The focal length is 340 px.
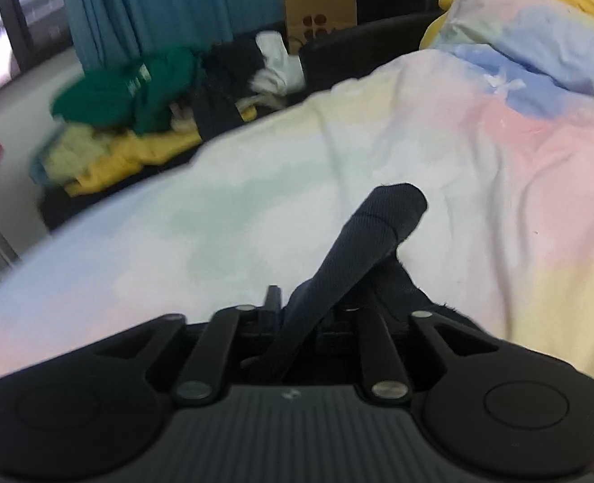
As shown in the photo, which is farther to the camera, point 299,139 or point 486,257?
point 299,139

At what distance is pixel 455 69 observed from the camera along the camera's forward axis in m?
0.372

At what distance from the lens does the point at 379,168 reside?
9.95 inches

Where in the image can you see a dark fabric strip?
(371, 234)

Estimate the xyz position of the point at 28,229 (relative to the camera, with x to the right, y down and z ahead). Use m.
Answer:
(-1.215, -0.029, 1.155)

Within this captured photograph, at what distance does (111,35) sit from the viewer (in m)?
0.942

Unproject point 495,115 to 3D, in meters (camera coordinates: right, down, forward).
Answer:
(0.205, -0.126, 0.283)

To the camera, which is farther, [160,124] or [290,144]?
[160,124]

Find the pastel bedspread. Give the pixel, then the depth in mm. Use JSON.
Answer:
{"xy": [490, 151], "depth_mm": 244}

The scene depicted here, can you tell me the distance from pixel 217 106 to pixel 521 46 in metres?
0.750

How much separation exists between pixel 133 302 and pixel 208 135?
74.5cm

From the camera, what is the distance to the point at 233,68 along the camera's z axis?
878 millimetres

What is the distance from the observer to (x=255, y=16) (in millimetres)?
1209

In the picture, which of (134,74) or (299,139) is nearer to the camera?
(299,139)

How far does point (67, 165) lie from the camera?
2.981 feet

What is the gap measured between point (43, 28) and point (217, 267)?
1573mm

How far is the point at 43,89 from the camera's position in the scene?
38.24 inches

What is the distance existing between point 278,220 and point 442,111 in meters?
0.211

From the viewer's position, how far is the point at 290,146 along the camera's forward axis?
297mm
